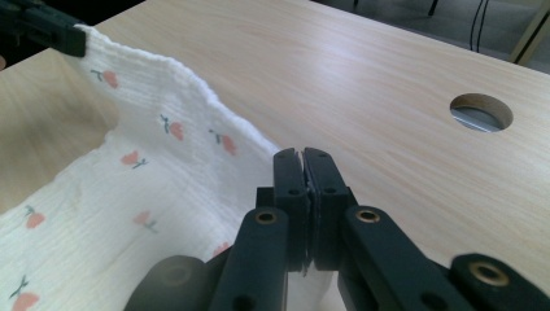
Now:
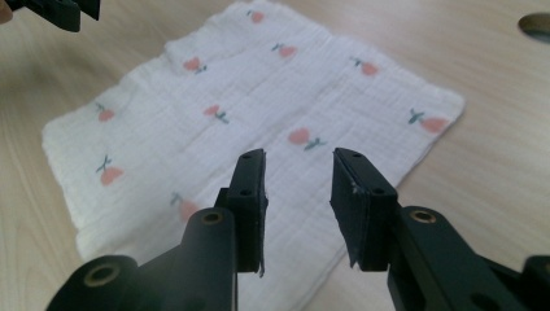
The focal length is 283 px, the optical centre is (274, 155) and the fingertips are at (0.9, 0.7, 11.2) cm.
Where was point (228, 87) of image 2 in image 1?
[164, 189]
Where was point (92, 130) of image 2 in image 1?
[17, 240]
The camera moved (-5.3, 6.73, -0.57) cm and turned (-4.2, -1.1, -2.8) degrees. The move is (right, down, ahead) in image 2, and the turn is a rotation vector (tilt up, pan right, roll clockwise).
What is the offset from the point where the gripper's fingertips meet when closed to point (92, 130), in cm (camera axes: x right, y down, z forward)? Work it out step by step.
Same point in image 1: (17, 240)
Lens distortion: small
Without the rotation = (17, 240) rotated by (4.2, 1.1, 2.8) degrees = (28, 205)
Parallax in y = 205 - 130 = 75 px
Pixels from centre = 205 - 155 = 50 px
Depth = (focal length × move down - pixels from centre × move ahead) / parallax = (283 × 6.73 - 50 × (-0.57)) / 75 = (1904.59 - (-28.5)) / 75 = 1933.09 / 75 = 25.8 cm
Right of the camera ≈ -16.8 cm
Down from the camera ≈ -2.3 cm
Offset = (right, down, depth) - fingertips = (-16.8, -2.3, 25.8) - (0.9, 0.7, 11.2) = (-17.7, -3.0, 14.6) cm
Between the fingers? no
